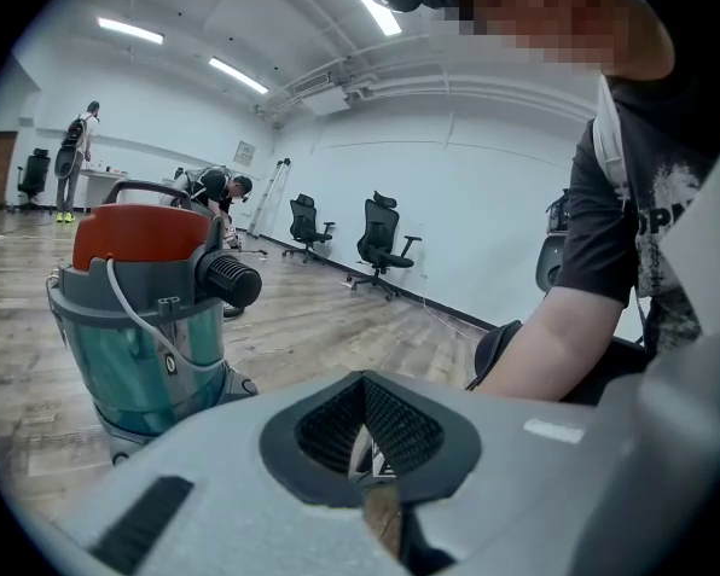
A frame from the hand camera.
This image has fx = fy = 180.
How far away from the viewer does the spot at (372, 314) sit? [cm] 136.6cm
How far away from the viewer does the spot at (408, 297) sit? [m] 2.318m
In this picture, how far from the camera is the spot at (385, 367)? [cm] 75.0cm
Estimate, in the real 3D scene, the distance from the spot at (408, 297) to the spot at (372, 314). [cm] 109.7cm
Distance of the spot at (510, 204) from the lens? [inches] 64.1in
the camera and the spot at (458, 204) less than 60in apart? Nope
